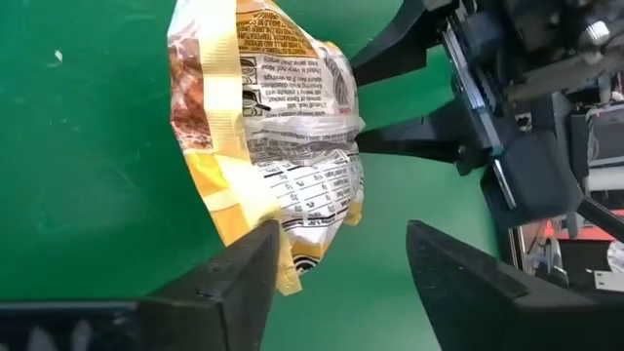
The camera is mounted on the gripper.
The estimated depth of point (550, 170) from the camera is 15.9 centimetres.
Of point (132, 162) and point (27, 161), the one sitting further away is point (132, 162).
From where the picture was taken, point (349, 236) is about 21.8 centimetres away.
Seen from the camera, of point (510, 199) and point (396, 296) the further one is point (396, 296).
